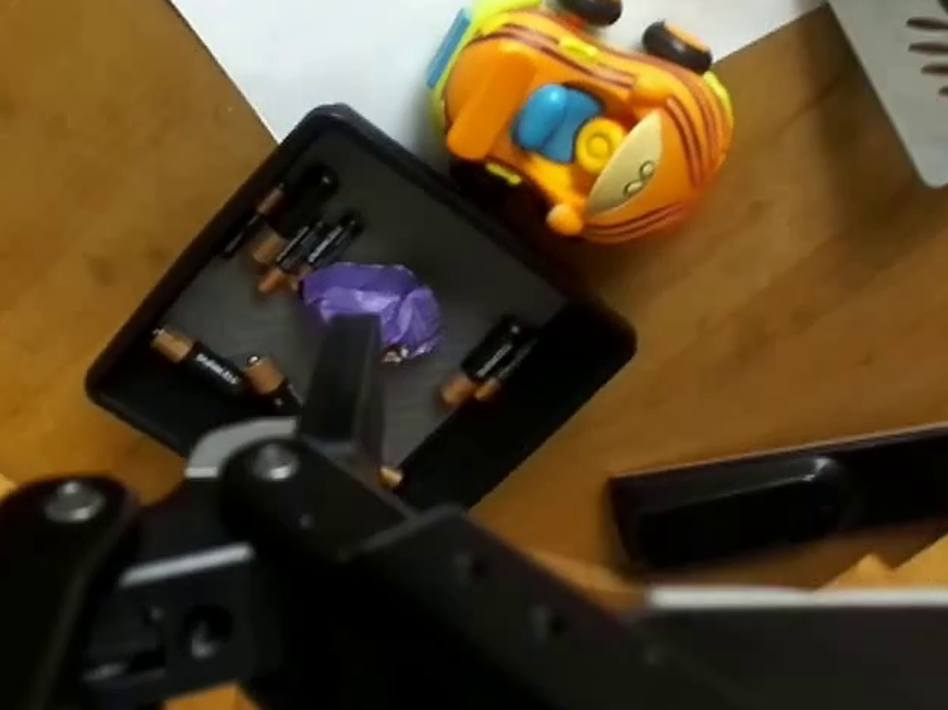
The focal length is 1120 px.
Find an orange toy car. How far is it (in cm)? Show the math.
Position in the image: (598, 122)
Edge pixels: (449, 33), (707, 183)
Size in the image = sqrt((707 - 449)**2 + (183 - 33)**2) = 298 px
Real size ~ 11.5 cm
Depth = focal length * real size / size in the image = 1120 * 11.5 / 298 = 43.2 cm
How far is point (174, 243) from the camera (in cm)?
49.1
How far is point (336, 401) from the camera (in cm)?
13.0
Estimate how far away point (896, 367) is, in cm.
53.8
